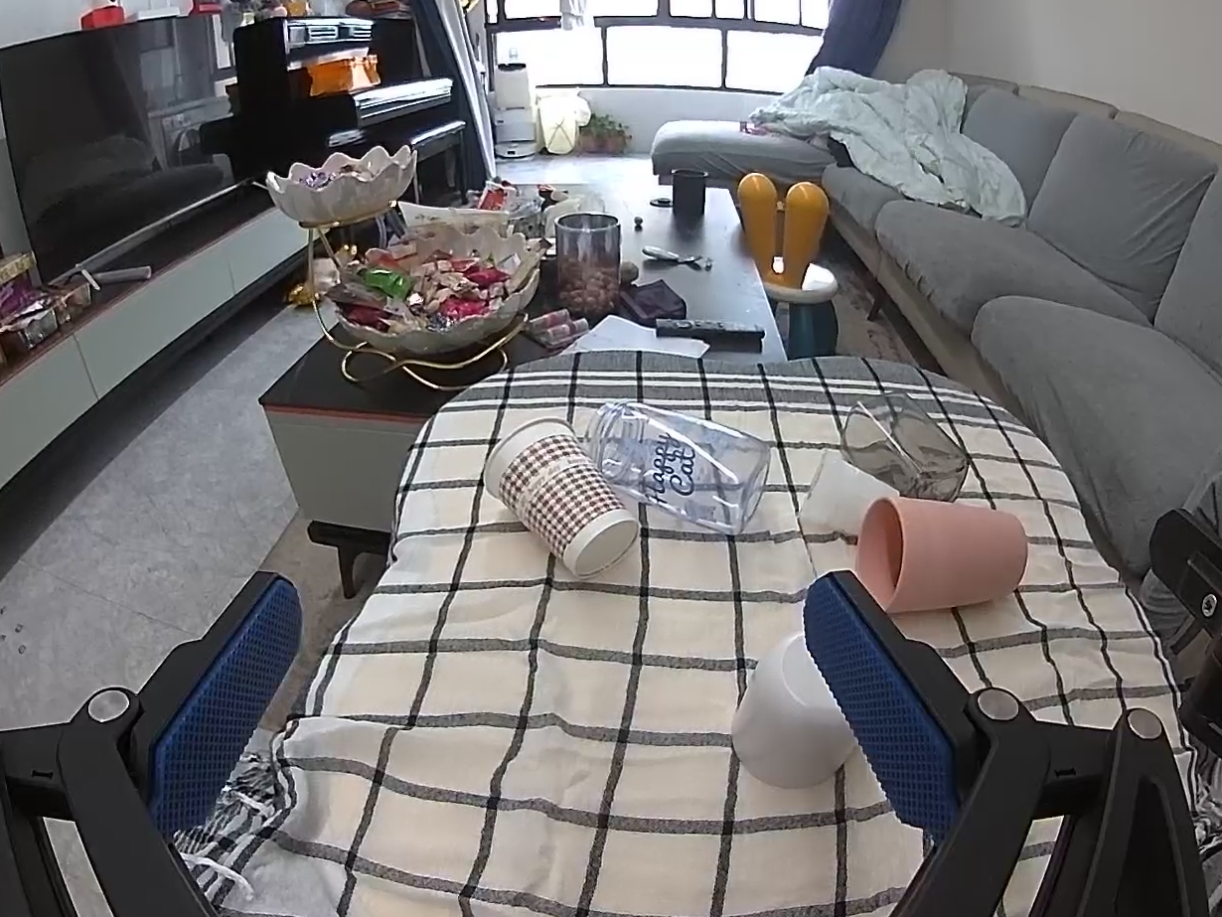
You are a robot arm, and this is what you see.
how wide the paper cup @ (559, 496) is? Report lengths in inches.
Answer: 2.3 inches
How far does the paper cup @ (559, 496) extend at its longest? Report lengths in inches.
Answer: 4.2 inches
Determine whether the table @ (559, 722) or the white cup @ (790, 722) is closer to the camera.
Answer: the white cup
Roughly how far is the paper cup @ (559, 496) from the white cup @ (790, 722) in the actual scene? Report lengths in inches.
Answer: 7.6 inches
